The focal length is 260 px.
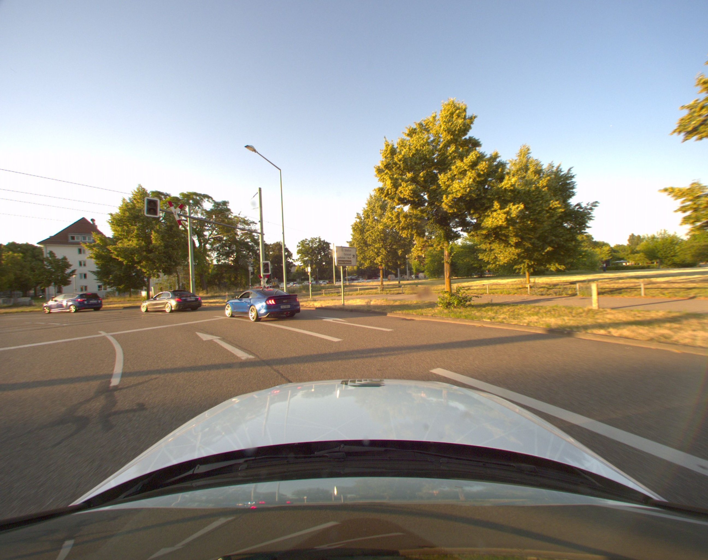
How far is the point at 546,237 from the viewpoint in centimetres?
1495

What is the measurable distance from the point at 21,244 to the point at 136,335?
118482mm

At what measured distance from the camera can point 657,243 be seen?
55.4m

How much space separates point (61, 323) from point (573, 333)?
21.2 meters

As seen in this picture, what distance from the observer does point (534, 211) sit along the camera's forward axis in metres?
10.7

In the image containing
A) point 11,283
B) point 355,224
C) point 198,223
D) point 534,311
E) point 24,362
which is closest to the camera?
point 24,362

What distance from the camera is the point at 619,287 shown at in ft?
47.3

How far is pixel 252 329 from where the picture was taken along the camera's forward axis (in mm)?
9004

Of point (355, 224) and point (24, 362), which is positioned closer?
point (24, 362)

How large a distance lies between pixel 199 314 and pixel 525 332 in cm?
1565

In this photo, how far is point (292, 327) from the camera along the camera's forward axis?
9022mm

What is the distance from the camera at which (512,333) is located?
6.79 m

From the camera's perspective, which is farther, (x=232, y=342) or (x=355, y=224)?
(x=355, y=224)

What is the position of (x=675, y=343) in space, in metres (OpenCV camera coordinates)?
(5.98, 1.22, 5.01)

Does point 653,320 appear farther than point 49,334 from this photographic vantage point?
No

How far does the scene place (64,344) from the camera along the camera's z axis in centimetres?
758

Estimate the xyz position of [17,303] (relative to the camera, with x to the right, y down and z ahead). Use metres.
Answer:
(-47.97, 3.49, 37.16)

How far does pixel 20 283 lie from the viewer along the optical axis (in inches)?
3042

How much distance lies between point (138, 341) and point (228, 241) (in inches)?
1536

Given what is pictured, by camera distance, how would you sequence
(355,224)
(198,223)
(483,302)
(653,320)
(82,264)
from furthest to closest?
(82,264), (198,223), (355,224), (483,302), (653,320)

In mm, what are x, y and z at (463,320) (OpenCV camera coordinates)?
(3512, 1384, 8898)

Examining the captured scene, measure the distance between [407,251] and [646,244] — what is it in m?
67.3

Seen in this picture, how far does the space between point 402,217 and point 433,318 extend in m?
5.17
